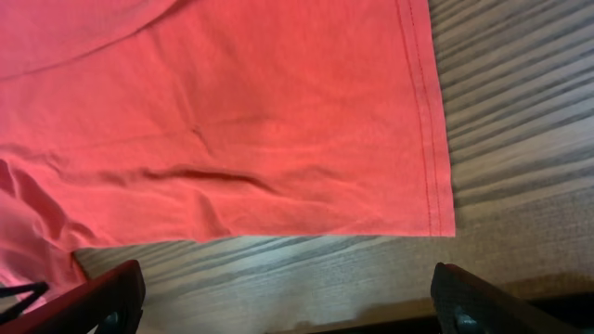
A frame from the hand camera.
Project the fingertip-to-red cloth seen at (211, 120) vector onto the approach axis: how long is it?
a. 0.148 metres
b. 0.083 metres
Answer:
a
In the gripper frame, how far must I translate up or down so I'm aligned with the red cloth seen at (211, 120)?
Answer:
0.009 metres up
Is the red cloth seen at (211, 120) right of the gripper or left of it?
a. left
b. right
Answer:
a
